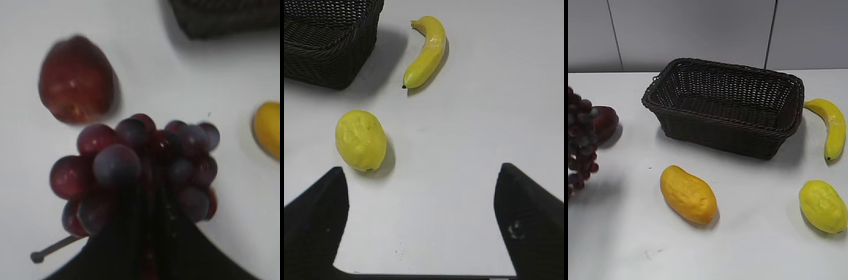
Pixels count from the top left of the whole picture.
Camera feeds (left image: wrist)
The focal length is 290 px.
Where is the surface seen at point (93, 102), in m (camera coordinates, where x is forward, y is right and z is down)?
(0.279, -0.046, -0.037)

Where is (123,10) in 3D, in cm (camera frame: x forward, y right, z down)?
(34.6, -1.9, -15.7)

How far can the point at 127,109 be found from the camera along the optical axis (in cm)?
33.8

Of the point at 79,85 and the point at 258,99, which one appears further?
the point at 258,99

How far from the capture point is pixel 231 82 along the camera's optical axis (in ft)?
1.121

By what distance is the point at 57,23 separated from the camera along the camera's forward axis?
1.132 ft

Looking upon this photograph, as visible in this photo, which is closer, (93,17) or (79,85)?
(79,85)

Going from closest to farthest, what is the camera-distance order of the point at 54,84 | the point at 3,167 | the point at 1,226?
1. the point at 1,226
2. the point at 54,84
3. the point at 3,167

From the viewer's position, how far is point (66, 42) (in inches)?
11.52

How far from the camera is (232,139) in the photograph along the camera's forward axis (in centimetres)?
33.6

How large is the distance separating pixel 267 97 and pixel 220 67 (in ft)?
0.218

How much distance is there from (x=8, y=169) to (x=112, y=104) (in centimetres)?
13.9

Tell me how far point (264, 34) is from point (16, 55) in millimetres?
300

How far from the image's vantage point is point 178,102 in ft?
1.112

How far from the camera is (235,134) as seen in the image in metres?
0.336

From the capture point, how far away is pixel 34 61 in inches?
13.44

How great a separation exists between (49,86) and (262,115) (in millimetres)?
221
